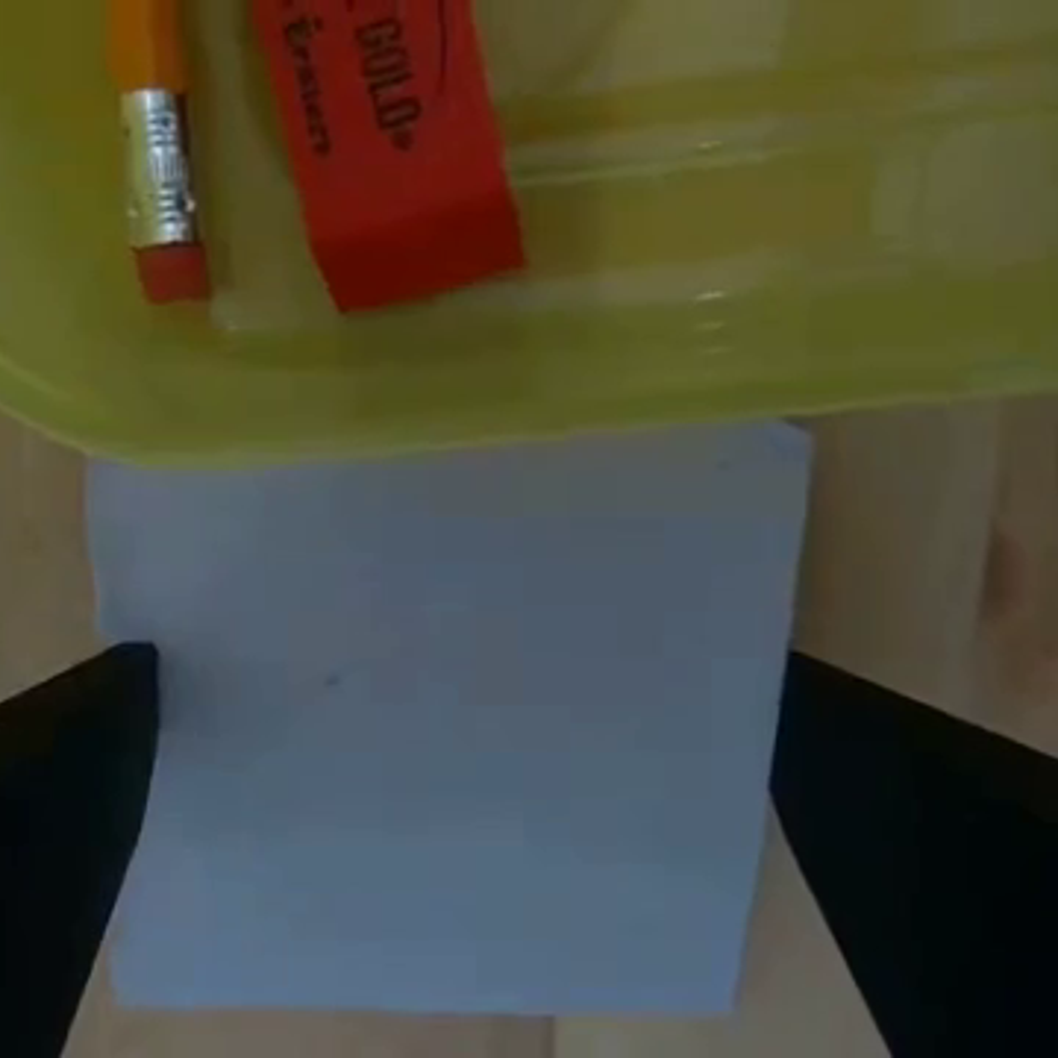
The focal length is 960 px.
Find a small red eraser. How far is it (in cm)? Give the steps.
Location: (371, 60)
Edge pixels: (292, 159), (493, 115)
Span in the image = sqrt((493 - 292)**2 + (159 - 115)**2) = 206 px
Real span ~ 1.9 cm
Depth = focal length * real span / span in the image = 960 * 1.9 / 206 = 8.9 cm
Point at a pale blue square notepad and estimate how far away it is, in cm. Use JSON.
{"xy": [471, 630], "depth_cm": 10.5}
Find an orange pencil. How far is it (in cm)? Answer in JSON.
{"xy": [151, 116], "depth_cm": 8.9}
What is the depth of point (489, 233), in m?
0.09
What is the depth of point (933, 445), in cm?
9.8
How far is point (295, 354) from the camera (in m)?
0.10
